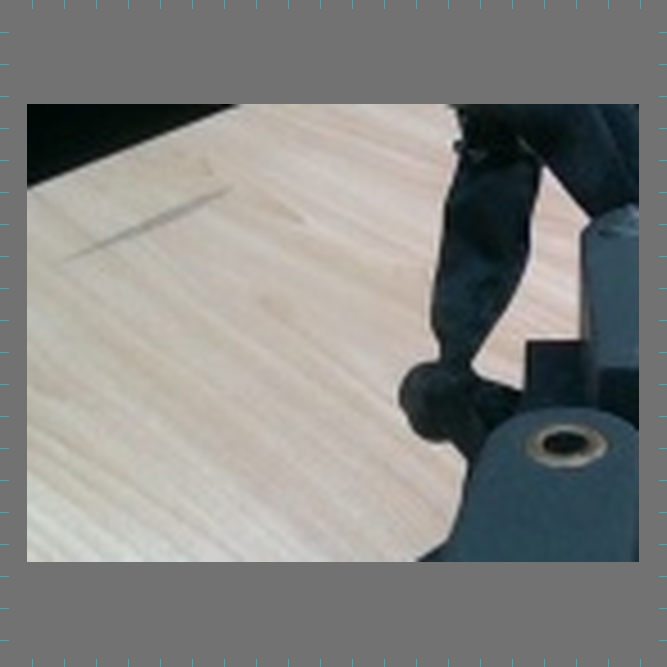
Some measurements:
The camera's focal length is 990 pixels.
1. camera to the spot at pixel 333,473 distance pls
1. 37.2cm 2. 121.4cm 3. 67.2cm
1.
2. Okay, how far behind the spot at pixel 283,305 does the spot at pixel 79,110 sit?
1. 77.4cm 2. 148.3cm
1.
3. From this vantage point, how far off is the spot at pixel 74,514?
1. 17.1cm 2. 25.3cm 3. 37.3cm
3.
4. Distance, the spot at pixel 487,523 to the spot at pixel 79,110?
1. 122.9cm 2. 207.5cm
1.
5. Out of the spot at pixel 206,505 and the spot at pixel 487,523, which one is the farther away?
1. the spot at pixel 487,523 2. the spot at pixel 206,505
2.
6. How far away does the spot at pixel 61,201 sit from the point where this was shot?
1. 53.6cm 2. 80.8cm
1.
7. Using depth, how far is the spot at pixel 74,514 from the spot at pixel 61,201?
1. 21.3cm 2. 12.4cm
1.
